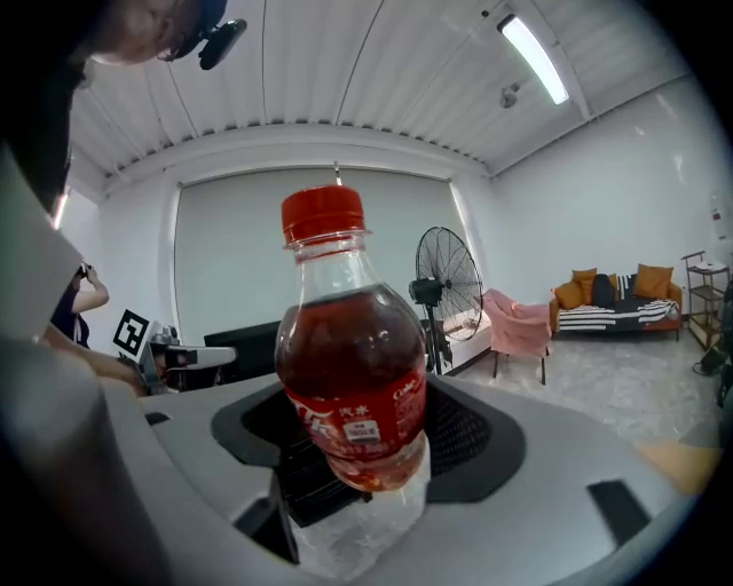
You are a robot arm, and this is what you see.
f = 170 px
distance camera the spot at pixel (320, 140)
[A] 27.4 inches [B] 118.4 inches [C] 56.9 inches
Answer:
C
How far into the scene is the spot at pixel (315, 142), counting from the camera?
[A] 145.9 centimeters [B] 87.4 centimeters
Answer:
A
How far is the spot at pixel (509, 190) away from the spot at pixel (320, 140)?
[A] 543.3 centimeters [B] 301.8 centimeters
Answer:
B
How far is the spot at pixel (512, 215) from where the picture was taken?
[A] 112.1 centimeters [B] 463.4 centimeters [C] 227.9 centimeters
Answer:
C
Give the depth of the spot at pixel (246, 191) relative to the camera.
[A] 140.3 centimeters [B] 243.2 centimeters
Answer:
A
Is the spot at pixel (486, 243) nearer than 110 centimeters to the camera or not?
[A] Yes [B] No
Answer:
B
